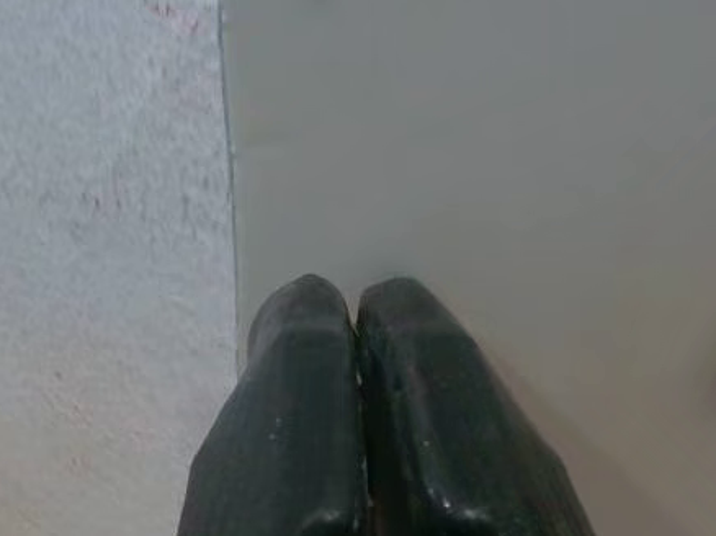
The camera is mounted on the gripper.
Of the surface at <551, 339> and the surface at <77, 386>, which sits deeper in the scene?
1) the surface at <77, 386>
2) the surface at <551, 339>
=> 1
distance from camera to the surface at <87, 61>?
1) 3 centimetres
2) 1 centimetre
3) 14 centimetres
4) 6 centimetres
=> 3
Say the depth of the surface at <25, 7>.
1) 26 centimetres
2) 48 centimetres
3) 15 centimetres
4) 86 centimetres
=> 3
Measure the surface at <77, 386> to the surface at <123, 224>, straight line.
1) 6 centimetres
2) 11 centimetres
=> 1
